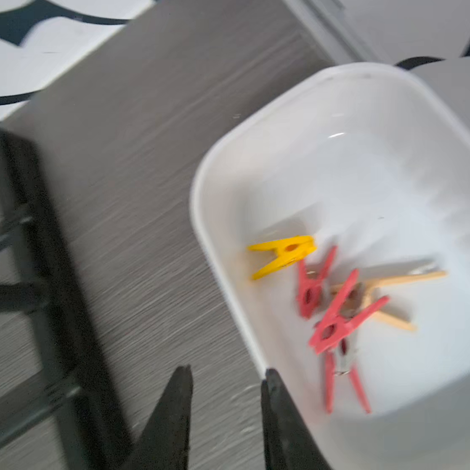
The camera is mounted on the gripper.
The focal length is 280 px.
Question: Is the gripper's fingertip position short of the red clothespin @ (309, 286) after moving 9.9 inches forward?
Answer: no

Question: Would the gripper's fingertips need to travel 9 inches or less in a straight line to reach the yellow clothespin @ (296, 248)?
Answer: yes

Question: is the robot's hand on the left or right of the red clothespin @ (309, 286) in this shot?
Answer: left

